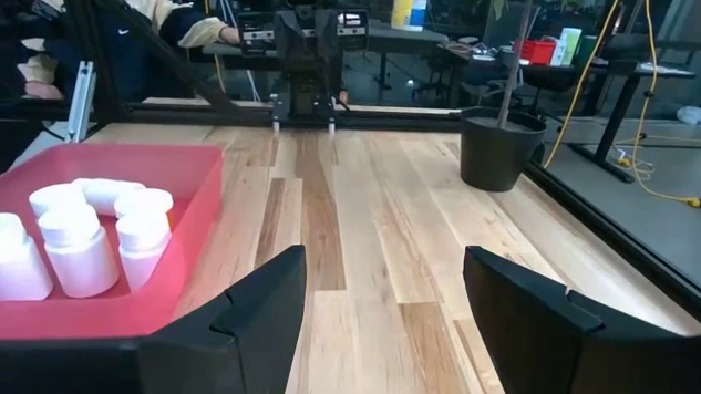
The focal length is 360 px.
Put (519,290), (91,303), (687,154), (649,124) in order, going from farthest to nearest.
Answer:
(649,124) > (687,154) > (91,303) > (519,290)

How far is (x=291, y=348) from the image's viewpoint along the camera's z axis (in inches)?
3.53

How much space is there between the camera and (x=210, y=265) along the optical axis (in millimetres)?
350

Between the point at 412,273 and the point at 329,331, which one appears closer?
the point at 329,331

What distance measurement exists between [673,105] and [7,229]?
17.548 ft

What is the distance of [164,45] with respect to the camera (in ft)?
2.04

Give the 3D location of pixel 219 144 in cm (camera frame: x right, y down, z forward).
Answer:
(-22.4, -9.1, 62.0)

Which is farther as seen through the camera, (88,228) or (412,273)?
(412,273)

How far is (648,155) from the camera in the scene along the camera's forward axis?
10.438 ft

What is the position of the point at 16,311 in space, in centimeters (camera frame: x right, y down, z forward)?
(-19.6, 6.7, 21.2)

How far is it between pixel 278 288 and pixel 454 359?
0.24 meters

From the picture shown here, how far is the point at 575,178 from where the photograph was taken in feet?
8.87

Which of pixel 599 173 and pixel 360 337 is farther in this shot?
pixel 599 173

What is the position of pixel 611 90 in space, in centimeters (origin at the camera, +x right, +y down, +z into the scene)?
(276.5, -113.2, 371.9)

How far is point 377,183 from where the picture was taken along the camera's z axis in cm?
52.6

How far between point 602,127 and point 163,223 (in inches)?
177.57

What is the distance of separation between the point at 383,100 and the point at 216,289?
11.468ft

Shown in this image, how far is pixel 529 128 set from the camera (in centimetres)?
53.3

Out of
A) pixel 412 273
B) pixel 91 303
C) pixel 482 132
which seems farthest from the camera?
pixel 482 132

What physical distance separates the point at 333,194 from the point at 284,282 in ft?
1.34

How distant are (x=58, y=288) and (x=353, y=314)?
253 millimetres

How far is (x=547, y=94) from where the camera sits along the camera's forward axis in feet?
11.70

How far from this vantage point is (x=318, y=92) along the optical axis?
69.6 centimetres
